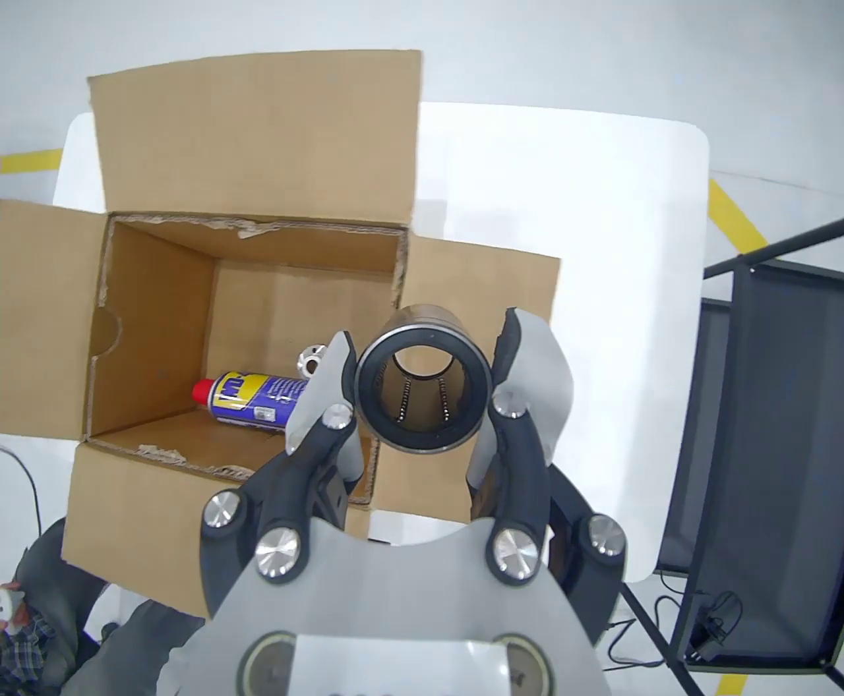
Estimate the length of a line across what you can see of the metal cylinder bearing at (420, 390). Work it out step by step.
Actual size ≈ 4.8 cm
Edges: (381, 441), (466, 332)
Size in the image = sqrt((466 - 381)^2 + (441 - 332)^2) = 138 px
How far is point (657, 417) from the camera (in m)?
0.38
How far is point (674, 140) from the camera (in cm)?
37.3
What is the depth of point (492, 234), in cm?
40.2
